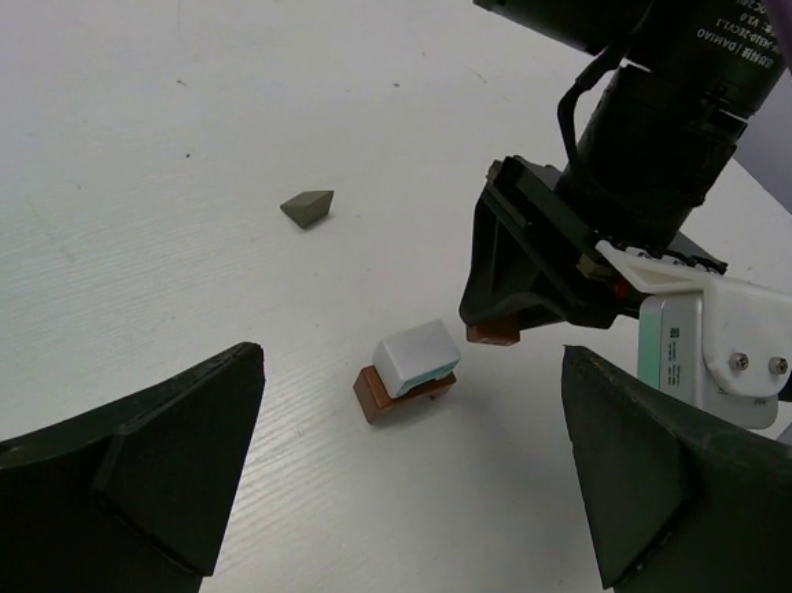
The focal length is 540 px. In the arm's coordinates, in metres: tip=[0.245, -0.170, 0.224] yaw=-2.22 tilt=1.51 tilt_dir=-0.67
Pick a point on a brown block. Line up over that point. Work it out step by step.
Brown block: pixel (498, 332)
Going straight down, the gripper lands at: (306, 527)
Offset right in the image ≈ 0.086 m
Offset up in the image ≈ 0.093 m
Image right, in the arm's axes = (cos(yaw), sin(yaw)) = (cos(-2.22), sin(-2.22)) = (-0.605, -0.797)
Image up, in the arm's axes = (-sin(yaw), cos(yaw)) = (0.797, -0.605)
Move = offset right × image right + offset up × image up = 0.086 × (-0.605, -0.797) + 0.093 × (0.797, -0.605) = (0.022, -0.125) m
Target = tip + move = (0.245, -0.170) + (0.022, -0.125) = (0.267, -0.295) m
Distance to move = √(0.022² + (-0.125)²) = 0.127 m
Lined up before the move (within 0.02 m)? 0.127 ≥ 0.02, so no
